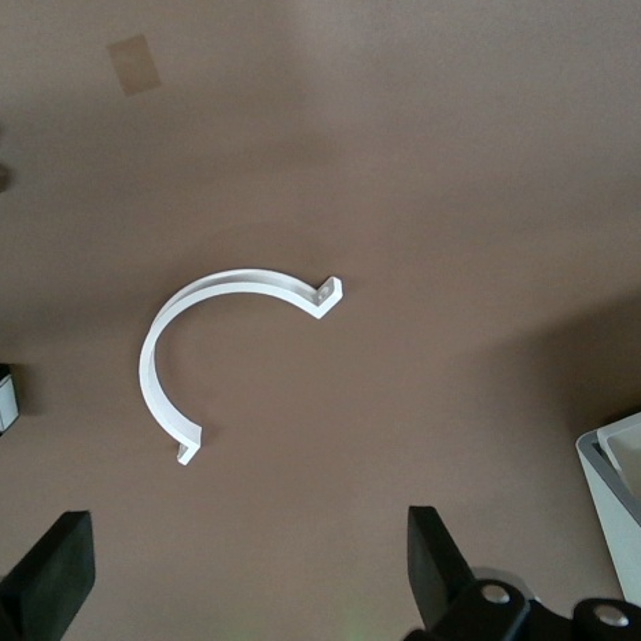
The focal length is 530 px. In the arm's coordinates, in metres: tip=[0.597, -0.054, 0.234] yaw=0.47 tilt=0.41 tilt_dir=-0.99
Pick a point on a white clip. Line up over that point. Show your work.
White clip: at (250, 280)
Going straight down, the gripper lands at: (253, 243)
Offset right in the picture ≈ -0.004 m
Offset up in the picture ≈ -0.026 m
Picture right, in the arm's axes = (cos(yaw), sin(yaw)) = (cos(0.47), sin(0.47)) = (0.892, 0.453)
Picture up, in the arm's axes = (-sin(yaw), cos(yaw)) = (-0.453, 0.892)
Move = offset right * picture right + offset up * picture up = -0.004 * (0.892, 0.453) + (-0.026) * (-0.453, 0.892) = (0.008, -0.025) m
Goal = tip + move = (0.597, -0.054) + (0.008, -0.025) = (0.605, -0.079) m
Length of the move = sqrt(0.008^2 + (-0.025)^2) = 0.026 m
Lined up already (within 0.02 m)? 0.026 >= 0.02, so no
